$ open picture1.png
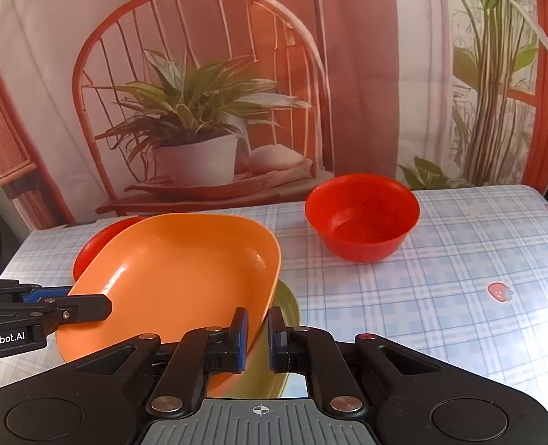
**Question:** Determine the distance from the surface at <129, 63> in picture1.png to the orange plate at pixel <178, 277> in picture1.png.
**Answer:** About 38.0 centimetres.

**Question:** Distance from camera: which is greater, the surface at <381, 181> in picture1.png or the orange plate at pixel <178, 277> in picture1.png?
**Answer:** The surface at <381, 181> in picture1.png.

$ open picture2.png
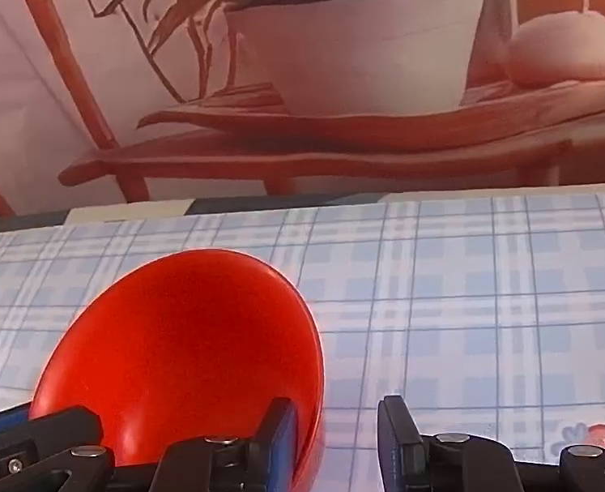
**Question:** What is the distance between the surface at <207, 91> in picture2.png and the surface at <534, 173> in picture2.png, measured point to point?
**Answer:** About 23.0 centimetres.

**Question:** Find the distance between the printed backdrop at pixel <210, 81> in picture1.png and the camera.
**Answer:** About 41.7 centimetres.

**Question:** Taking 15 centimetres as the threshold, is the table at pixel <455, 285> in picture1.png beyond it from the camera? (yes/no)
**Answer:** Yes.

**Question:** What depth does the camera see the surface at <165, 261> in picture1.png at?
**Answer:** About 20.4 centimetres.

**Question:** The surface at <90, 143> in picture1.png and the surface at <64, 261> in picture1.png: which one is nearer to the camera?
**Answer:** The surface at <64, 261> in picture1.png.

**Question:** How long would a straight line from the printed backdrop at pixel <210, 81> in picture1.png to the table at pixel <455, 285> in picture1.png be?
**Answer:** About 41.8 centimetres.

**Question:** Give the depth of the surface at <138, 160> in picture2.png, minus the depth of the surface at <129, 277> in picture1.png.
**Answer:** 26.0 centimetres.

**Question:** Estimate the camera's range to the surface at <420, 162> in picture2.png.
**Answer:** About 40.1 centimetres.

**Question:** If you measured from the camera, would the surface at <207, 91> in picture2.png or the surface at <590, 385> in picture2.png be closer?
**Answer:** The surface at <590, 385> in picture2.png.

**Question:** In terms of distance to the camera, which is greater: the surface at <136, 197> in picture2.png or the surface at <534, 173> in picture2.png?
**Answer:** The surface at <136, 197> in picture2.png.

